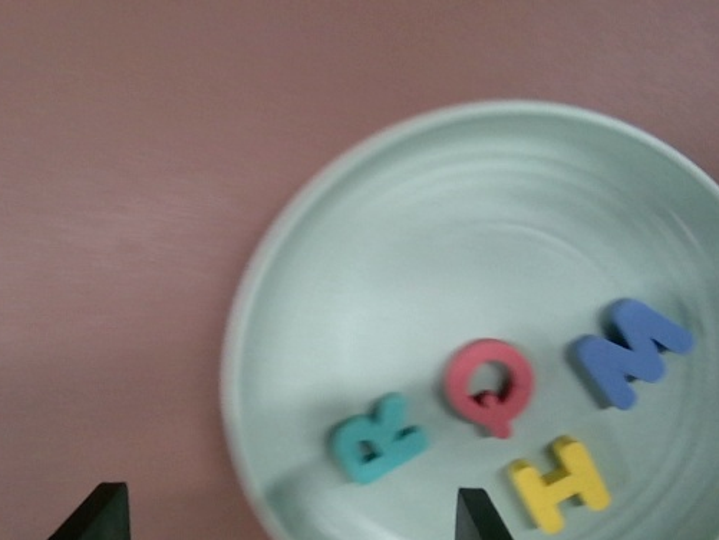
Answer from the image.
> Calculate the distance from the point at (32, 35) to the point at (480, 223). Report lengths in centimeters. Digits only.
18.8
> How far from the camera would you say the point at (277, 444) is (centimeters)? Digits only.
21.2
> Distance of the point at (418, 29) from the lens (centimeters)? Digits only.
21.8
